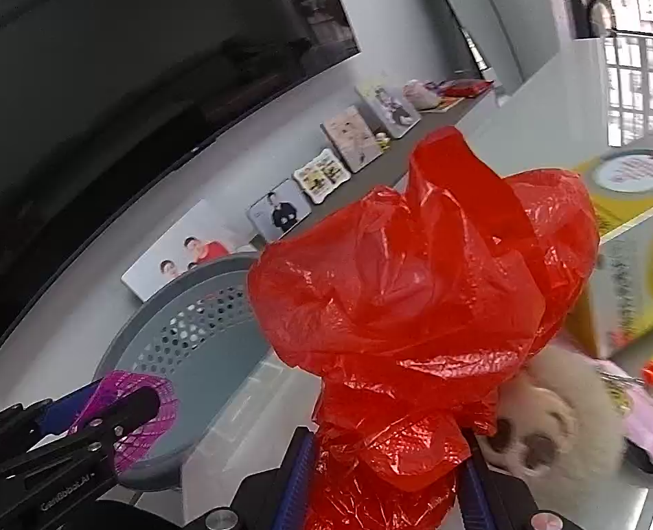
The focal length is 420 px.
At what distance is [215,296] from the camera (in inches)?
19.12

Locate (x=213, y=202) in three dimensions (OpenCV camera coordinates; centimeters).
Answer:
(-30.8, -17.6, 112.3)

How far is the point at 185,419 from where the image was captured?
493mm

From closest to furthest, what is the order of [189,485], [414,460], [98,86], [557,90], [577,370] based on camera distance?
[414,460] < [577,370] < [189,485] < [557,90] < [98,86]

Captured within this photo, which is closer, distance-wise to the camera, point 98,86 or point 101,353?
point 98,86

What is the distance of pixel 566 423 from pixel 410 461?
2.57 inches

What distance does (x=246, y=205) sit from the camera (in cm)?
119.9

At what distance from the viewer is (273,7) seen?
1059 millimetres

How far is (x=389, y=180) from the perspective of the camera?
121.9 centimetres

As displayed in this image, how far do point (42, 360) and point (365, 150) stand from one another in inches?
43.83

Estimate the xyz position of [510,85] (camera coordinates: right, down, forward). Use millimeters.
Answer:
(885, -960, 1878)

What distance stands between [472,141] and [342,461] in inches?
15.71

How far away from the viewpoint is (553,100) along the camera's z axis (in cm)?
45.2

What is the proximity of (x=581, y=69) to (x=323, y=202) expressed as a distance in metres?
0.833

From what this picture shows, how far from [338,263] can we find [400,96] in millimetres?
1556

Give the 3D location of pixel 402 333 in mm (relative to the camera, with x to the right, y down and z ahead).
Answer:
(17, 15, 91)

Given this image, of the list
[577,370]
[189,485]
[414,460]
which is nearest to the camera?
[414,460]

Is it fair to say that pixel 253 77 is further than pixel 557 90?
Yes

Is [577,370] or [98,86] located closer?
[577,370]

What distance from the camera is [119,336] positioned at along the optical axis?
0.447 m

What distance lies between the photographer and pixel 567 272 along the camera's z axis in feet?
0.313

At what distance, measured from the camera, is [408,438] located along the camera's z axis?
3.55 inches

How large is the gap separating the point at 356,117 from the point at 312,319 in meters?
1.344
